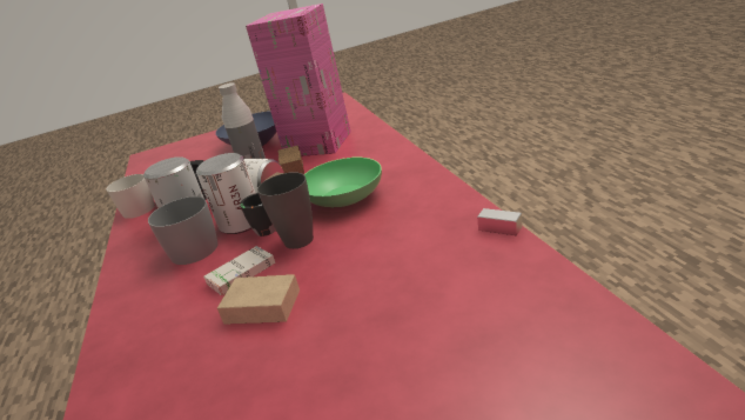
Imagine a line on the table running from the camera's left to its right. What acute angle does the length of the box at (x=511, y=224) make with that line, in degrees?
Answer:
approximately 32°
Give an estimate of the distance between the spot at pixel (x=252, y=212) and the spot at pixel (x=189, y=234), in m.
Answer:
approximately 0.094 m
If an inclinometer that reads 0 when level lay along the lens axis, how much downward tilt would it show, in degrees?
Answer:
approximately 28°
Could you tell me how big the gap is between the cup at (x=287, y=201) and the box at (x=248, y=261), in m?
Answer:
approximately 0.030 m
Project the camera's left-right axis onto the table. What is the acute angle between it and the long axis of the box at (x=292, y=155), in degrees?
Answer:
approximately 79°
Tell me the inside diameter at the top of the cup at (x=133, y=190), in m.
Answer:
approximately 0.068 m
